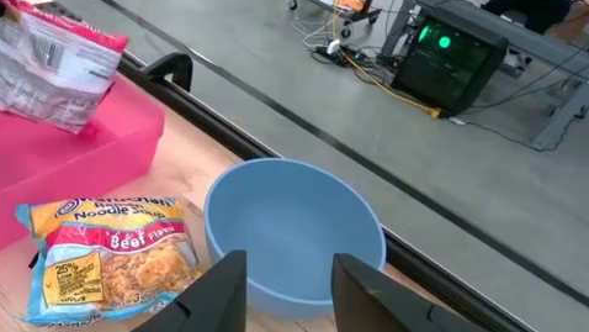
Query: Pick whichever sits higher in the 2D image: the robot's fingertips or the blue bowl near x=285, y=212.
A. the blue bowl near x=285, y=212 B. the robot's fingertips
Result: A
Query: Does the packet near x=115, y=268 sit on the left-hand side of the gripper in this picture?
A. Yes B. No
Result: A
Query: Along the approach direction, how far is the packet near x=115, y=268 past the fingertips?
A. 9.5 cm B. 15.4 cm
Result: B
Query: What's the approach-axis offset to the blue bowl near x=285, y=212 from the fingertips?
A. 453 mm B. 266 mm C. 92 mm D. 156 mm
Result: B
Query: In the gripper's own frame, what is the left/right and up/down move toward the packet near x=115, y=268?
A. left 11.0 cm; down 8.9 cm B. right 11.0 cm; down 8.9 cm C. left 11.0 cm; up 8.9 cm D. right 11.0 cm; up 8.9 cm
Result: A
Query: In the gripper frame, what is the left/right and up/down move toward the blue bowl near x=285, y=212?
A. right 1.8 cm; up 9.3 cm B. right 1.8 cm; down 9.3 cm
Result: B
